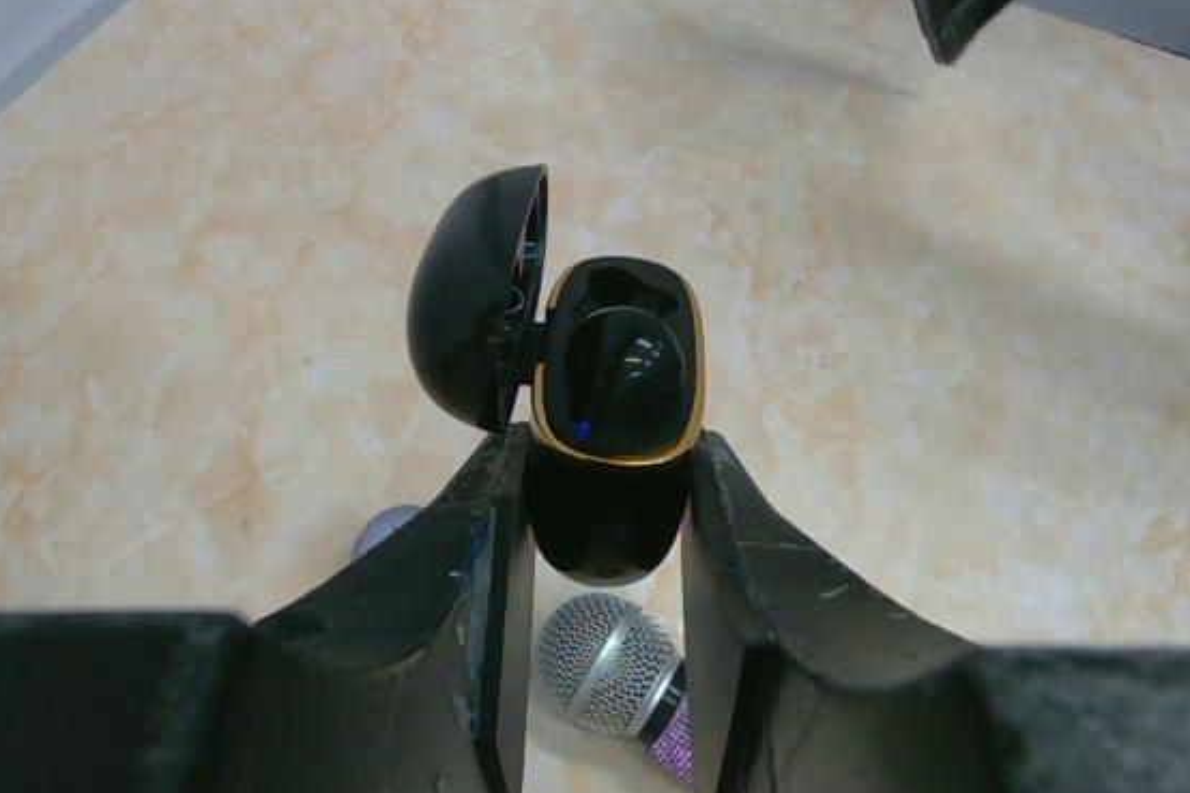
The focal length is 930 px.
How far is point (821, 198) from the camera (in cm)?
54.4
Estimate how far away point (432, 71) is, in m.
0.574
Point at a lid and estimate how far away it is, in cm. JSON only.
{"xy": [473, 301], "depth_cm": 11.4}
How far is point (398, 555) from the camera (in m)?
0.092
